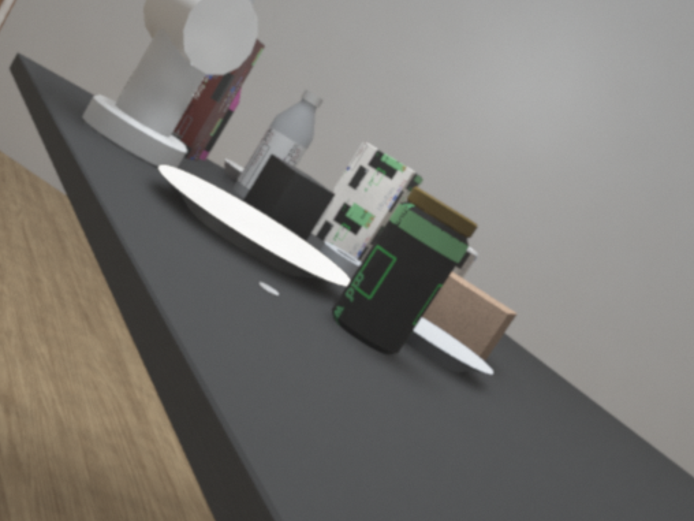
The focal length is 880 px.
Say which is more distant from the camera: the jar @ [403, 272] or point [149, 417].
point [149, 417]
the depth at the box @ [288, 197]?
approximately 106.8 centimetres
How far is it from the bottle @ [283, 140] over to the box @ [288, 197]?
approximately 20.3 centimetres
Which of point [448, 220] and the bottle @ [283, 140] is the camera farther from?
the bottle @ [283, 140]
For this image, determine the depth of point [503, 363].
approximately 124.9 centimetres
